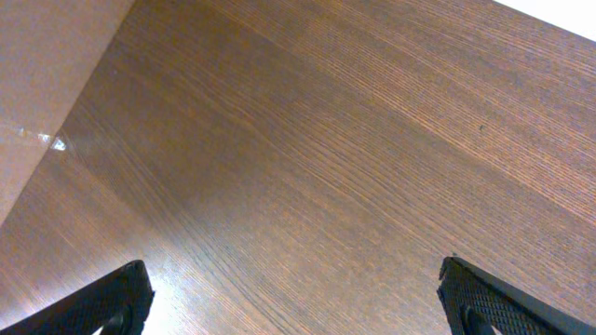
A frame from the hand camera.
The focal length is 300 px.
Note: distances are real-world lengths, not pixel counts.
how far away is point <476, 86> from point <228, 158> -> My estimate is 28.8 centimetres.
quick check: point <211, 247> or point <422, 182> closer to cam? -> The closer one is point <422, 182>.
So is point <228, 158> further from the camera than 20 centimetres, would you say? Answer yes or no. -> yes
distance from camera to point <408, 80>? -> Approximately 33.0 centimetres.
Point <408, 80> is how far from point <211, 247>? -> It comes to 29.8 centimetres.
